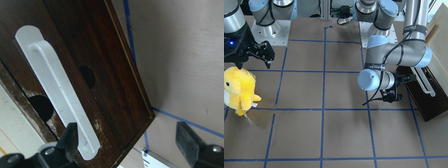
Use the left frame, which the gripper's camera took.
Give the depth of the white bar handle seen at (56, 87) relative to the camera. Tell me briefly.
Approximately 195 mm.
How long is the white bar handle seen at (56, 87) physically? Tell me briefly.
185 mm.
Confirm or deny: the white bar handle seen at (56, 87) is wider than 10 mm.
Yes
